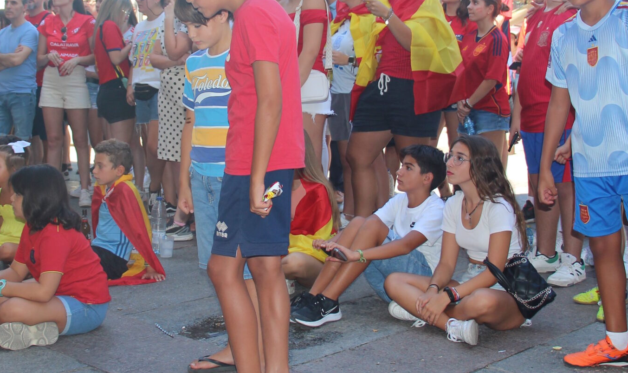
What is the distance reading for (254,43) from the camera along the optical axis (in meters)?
3.09

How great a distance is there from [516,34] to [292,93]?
828 centimetres

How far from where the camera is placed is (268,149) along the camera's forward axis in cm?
306

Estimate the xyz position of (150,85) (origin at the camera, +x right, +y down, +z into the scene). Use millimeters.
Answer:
(-1368, -847, 7224)

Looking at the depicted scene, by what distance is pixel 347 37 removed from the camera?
683cm

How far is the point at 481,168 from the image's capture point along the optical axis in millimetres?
4428

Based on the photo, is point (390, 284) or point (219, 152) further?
point (390, 284)

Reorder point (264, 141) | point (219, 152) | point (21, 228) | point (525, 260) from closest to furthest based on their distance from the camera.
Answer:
point (264, 141) < point (219, 152) < point (525, 260) < point (21, 228)

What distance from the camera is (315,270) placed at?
5.13m

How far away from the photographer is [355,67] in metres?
7.26

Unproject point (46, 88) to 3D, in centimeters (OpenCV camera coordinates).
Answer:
(-254, -93, 814)

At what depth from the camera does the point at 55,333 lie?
428 centimetres

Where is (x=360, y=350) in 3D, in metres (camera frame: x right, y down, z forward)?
(0.22, 0.78, 4.20)

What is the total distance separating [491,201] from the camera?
447cm

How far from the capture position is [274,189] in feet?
10.1

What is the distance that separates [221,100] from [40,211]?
1315mm

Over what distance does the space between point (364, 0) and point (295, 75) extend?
7.90 ft

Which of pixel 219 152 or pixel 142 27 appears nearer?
pixel 219 152

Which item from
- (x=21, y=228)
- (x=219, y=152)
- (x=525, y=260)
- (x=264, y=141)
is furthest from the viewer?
(x=21, y=228)

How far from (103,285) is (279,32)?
197 centimetres

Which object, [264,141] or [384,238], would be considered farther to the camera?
[384,238]

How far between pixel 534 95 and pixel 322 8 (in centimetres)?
157

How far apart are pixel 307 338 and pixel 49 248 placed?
1.37 m
